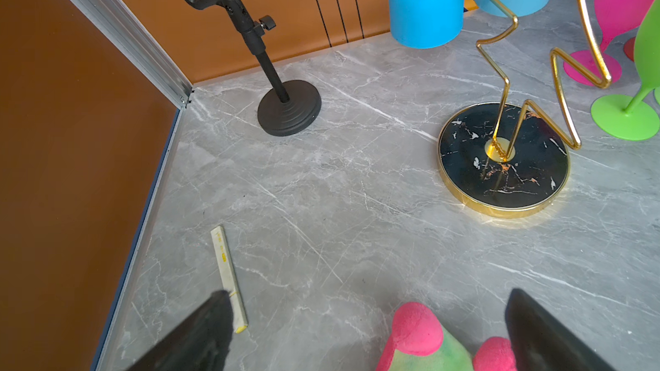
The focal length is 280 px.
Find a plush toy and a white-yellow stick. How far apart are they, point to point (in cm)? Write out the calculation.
Plush toy: pixel (428, 367), depth ≈ 21.8 cm
White-yellow stick: pixel (218, 235), depth ≈ 37.3 cm
Offset across the image ≈ 25.3 cm
Depth offset = 37.3 - 21.8 = 15.5 cm
Distance = √(offset across the image² + depth offset²) = √(25.3² + 15.5²) = 29.7 cm
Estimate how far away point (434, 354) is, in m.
0.223
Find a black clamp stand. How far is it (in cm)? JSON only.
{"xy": [289, 107], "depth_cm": 46.5}
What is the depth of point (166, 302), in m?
0.343
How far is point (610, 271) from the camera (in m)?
0.282
